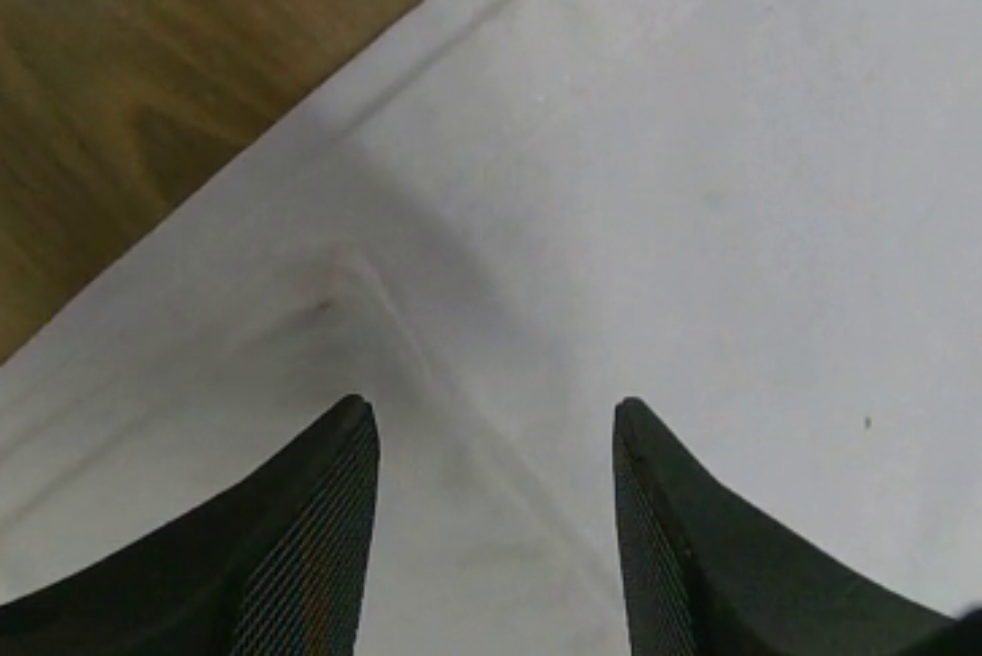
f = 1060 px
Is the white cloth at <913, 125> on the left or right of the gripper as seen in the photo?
Right.

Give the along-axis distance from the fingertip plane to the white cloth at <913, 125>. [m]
Approximately 0.065 m.

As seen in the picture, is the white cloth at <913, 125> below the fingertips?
No.

